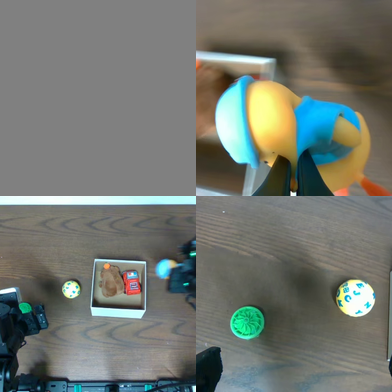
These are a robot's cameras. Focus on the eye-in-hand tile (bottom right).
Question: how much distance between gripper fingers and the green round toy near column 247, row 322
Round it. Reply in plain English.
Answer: The green round toy near column 247, row 322 is 0.20 meters away.

